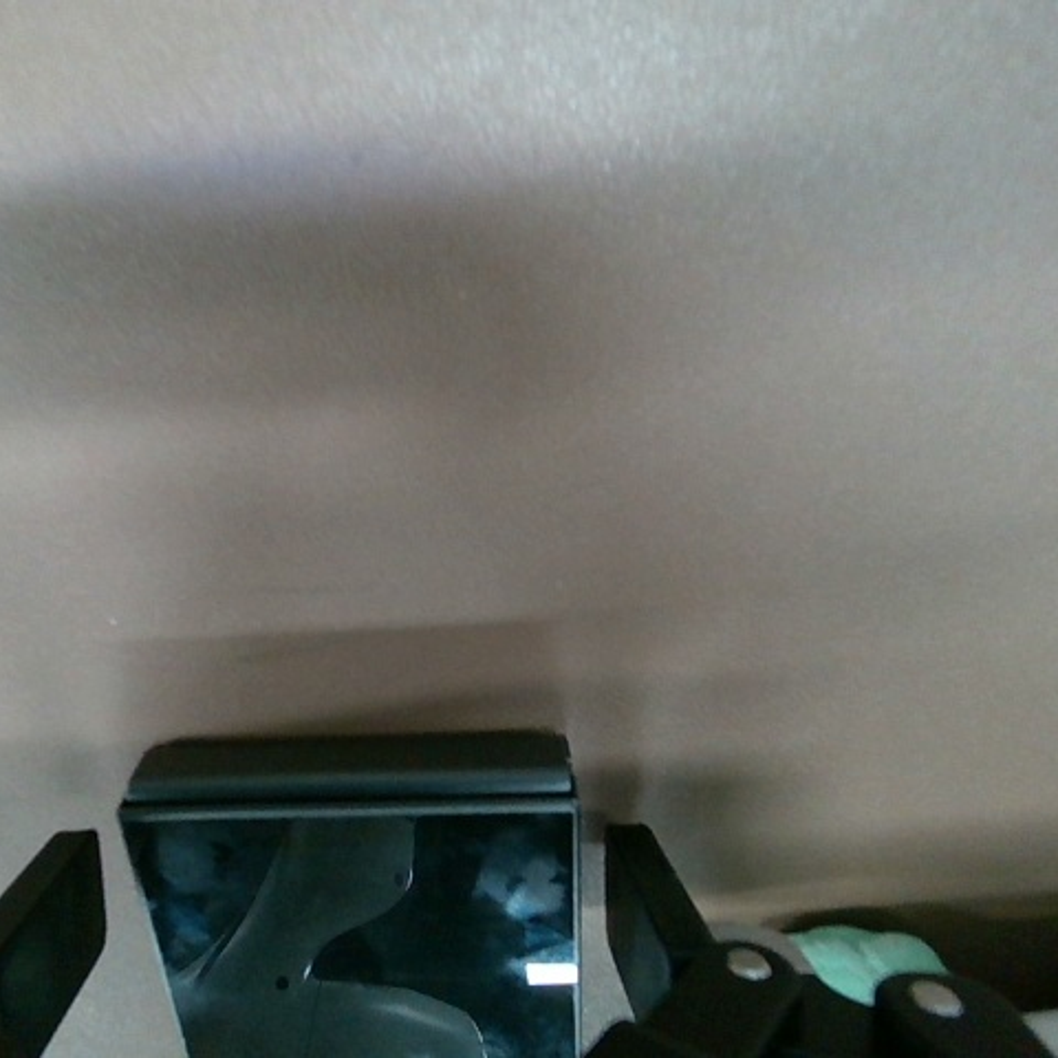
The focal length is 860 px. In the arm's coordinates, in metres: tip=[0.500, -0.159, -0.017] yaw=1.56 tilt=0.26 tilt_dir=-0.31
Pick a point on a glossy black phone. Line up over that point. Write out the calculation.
Glossy black phone: pixel (219, 915)
Where the gripper would land: (354, 842)
Error right in the image ≈ -0.019 m
Error up in the image ≈ 0.007 m (measured parallel to the ground, though from here the point appears below the landing spot)
Image right, in the arm's axes = (cos(yaw), sin(yaw)) = (cos(1.56), sin(1.56)) = (0.011, 1.000)
Image up, in the arm's axes = (-sin(yaw), cos(yaw)) = (-1.000, 0.011)
Move = error right × image right + error up × image up = -0.019 × (0.011, 1.000) + 0.007 × (-1.000, 0.011) = (-0.007, -0.019) m
Target = tip + move = (0.500, -0.159) + (-0.007, -0.019) = (0.493, -0.178) m
Distance to move = √((-0.007)² + (-0.019)²) = 0.02025 m
Lined up before the move (within 0.02 m)? 0.02025 ≥ 0.02, so no
